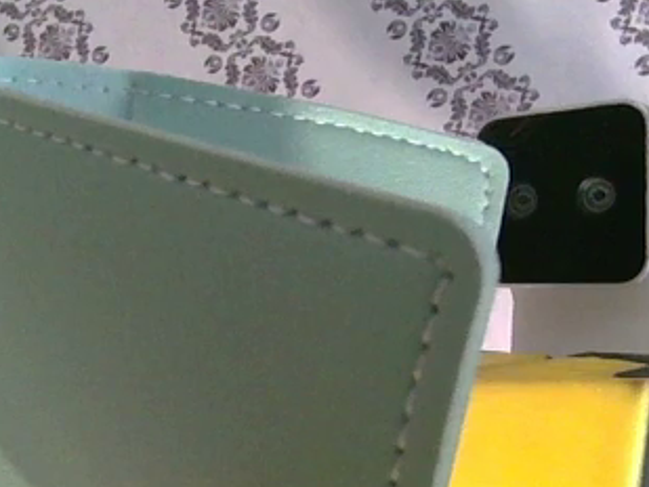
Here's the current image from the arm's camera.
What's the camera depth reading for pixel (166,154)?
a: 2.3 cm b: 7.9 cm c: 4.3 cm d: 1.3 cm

b

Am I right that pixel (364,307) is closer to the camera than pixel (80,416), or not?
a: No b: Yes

b

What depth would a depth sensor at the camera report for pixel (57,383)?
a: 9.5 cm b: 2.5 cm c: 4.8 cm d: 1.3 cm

a

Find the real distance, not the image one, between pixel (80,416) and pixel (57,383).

0.5 cm

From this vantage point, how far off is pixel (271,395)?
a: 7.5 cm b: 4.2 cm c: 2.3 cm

a

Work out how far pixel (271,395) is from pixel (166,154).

2.5 cm

